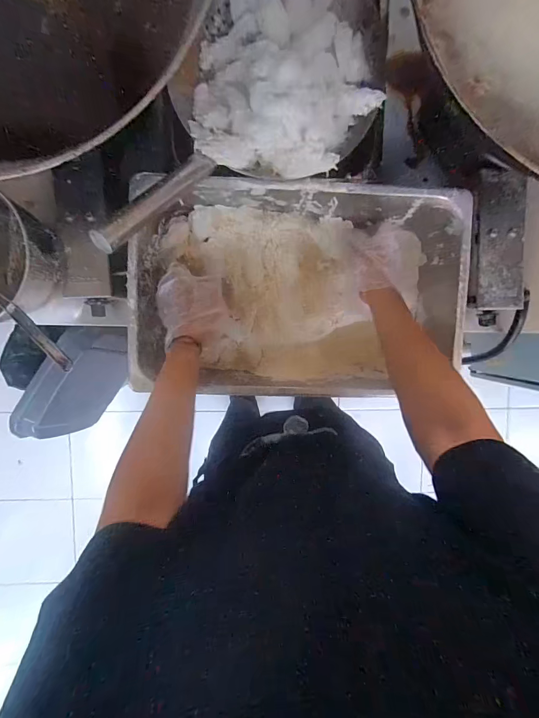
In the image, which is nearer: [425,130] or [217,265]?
[217,265]

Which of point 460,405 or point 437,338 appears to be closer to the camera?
point 460,405

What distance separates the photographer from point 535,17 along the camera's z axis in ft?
1.32

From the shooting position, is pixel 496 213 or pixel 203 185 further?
pixel 496 213

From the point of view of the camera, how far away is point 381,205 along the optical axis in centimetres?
56.2

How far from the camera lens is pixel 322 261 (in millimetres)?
638

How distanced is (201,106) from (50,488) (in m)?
1.80

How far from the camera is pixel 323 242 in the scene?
62.5 cm

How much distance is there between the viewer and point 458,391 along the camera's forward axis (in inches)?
15.73

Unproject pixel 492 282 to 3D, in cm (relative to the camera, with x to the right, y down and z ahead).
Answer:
(39.8, -13.6, 60.7)

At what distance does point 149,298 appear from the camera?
55.8cm

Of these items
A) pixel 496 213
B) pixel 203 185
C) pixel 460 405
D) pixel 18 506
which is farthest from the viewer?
pixel 18 506

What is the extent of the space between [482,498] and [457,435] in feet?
0.22

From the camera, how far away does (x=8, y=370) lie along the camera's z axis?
3.229 ft

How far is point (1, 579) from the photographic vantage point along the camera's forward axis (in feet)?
5.14

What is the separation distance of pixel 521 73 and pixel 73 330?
84.3 cm

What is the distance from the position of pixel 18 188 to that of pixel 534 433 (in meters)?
2.09

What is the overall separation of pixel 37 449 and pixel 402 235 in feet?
5.92

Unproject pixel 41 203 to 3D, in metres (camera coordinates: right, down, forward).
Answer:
(-0.429, -0.292, 0.641)

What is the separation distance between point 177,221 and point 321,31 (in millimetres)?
348

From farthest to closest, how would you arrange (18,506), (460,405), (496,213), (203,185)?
(18,506), (496,213), (203,185), (460,405)

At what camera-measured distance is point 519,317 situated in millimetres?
655

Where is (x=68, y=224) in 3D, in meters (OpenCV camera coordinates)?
(-0.341, -0.228, 0.575)
